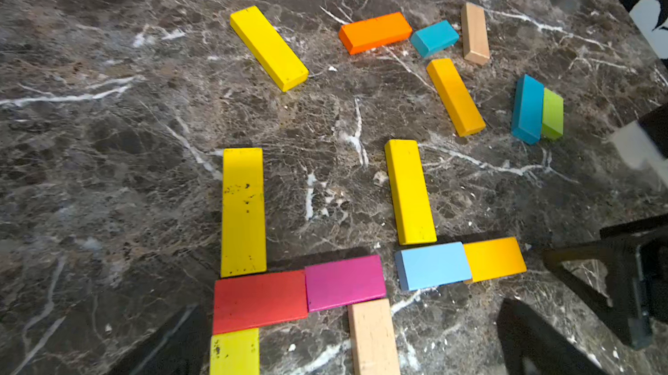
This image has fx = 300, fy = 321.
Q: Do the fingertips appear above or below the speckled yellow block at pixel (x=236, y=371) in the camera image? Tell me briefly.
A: In the camera image, the fingertips are above the speckled yellow block at pixel (x=236, y=371).
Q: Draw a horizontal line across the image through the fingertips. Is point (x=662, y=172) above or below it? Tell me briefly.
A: In the image, point (x=662, y=172) is above the fingertips.
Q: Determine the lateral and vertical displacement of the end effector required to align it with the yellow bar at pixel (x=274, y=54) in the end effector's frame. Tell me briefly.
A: 72mm left and 29mm up, roughly.
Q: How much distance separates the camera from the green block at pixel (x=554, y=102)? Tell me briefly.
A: 387mm from the camera.
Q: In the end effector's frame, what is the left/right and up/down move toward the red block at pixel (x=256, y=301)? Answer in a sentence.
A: The alignment correction needed for the red block at pixel (x=256, y=301) in the gripper's frame is 61mm left and 89mm down.
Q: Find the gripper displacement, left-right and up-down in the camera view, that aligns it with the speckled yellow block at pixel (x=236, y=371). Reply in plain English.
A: 68mm left and 110mm down to line up with the speckled yellow block at pixel (x=236, y=371).
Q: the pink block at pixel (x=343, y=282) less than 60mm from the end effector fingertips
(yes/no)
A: no
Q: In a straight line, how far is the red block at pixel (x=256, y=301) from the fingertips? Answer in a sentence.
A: Distance is 130mm.
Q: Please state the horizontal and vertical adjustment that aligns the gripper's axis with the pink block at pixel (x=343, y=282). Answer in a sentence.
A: In the end effector's frame, pointing the fingers straight at the pink block at pixel (x=343, y=282) calls for a shift of 4mm left and 96mm down.
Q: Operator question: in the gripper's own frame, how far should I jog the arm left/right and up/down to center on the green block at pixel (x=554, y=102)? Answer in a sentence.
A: The sideways and vertical offset from the gripper's axis to the green block at pixel (x=554, y=102) is 265mm right and 42mm down.
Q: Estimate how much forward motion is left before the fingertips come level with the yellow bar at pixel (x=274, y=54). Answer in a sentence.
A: That'd be 234mm.
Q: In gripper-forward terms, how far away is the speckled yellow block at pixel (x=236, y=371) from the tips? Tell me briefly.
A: About 42mm, forward only.
